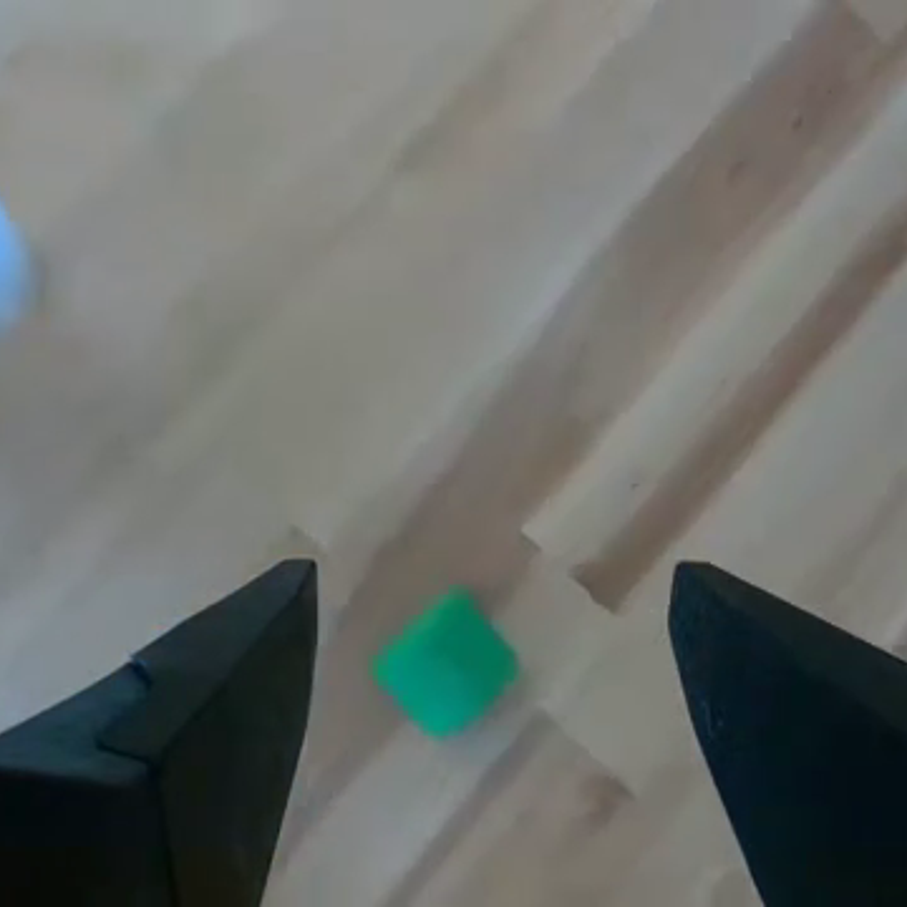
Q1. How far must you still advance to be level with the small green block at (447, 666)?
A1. 11.9 centimeters or so.

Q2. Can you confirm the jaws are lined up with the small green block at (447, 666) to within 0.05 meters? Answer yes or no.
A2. no

